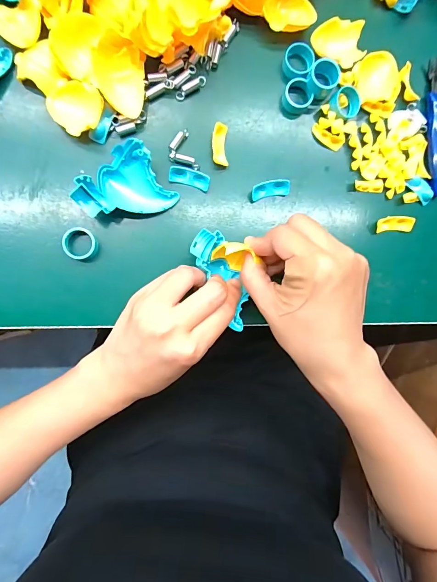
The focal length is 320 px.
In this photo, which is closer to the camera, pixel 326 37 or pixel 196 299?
pixel 196 299

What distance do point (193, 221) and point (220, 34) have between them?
155mm

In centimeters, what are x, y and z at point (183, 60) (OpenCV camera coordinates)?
(-2.9, -19.2, 26.9)

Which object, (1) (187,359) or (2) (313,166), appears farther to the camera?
(2) (313,166)

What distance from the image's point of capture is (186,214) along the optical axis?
10.98 inches

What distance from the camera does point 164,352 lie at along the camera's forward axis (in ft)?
0.72

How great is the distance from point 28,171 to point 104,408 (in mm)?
203

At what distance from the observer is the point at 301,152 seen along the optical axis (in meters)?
0.29

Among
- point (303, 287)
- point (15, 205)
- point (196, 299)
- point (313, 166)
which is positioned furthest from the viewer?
point (313, 166)

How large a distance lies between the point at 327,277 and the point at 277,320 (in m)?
0.05

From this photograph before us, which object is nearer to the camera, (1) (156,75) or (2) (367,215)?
(1) (156,75)

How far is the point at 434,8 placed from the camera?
299 millimetres

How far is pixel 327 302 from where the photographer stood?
200 millimetres

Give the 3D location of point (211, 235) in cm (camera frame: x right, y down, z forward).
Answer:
(-0.5, -4.4, 25.6)

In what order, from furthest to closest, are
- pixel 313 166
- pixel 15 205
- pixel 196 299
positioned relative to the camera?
pixel 313 166
pixel 15 205
pixel 196 299

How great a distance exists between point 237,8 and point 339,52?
0.314ft

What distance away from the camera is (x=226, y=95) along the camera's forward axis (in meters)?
0.28

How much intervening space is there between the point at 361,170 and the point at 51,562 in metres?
0.38

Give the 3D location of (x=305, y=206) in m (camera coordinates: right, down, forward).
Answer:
(0.078, -0.076, 0.290)

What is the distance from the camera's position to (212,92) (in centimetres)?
28.0

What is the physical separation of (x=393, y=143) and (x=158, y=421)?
0.35 meters

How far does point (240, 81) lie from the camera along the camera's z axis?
28.4 centimetres

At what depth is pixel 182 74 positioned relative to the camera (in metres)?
0.27
